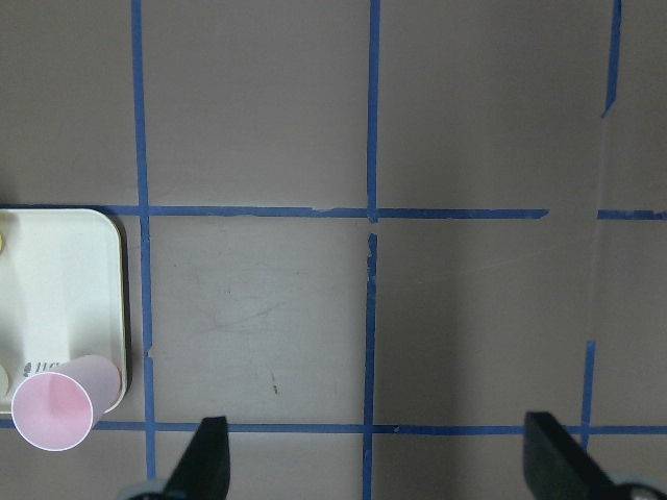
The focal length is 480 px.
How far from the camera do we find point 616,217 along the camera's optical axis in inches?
20.07

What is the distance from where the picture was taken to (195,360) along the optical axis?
0.530 metres

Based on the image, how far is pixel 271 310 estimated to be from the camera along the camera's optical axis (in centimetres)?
52.3

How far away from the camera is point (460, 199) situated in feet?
1.667

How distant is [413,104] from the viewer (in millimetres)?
497

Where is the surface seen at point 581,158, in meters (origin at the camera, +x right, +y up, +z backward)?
(0.255, 0.097, -0.503)

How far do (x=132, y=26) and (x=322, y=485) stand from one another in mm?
532

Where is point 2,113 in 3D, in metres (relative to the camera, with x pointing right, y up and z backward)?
(-0.346, 0.144, -0.499)

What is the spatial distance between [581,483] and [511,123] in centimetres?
44.8

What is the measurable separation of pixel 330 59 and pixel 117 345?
379 mm

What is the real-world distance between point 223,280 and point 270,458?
0.684 ft

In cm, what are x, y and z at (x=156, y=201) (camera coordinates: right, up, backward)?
(-18.9, 5.3, -51.0)

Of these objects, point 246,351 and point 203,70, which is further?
point 246,351

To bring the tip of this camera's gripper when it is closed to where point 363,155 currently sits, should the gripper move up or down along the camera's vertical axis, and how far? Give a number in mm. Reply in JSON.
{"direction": "up", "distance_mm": 158}

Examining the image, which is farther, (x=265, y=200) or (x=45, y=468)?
(x=45, y=468)

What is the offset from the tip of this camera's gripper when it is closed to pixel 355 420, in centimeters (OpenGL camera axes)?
(0.9, -13.0, -37.7)

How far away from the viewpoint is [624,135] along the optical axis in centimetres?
50.0

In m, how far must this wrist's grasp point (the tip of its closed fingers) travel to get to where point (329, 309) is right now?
0.363

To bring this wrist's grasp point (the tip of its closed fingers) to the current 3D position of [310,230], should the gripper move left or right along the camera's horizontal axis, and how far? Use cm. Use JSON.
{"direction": "left", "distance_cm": 4.0}

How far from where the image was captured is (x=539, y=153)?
1.648 feet

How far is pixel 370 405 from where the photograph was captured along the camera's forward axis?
1.756ft

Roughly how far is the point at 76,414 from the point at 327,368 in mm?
256

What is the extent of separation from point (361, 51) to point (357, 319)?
0.279 metres

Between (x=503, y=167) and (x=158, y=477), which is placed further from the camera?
(x=158, y=477)

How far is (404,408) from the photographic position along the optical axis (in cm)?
53.5
